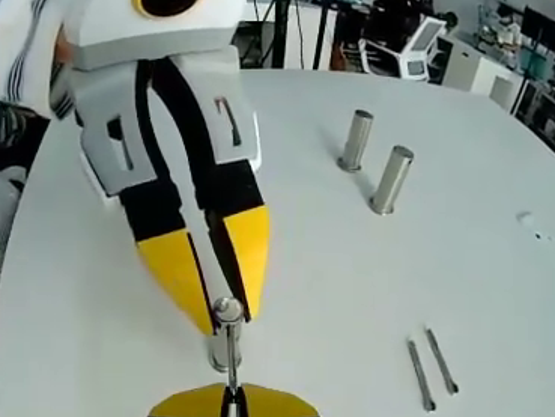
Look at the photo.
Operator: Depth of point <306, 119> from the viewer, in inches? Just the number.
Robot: 16.4
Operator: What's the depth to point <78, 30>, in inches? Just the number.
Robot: 3.5
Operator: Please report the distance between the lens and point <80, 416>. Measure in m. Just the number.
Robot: 0.124
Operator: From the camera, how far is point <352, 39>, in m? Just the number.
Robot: 1.991
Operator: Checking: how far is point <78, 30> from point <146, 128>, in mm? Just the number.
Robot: 53
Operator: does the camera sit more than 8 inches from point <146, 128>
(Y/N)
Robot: N
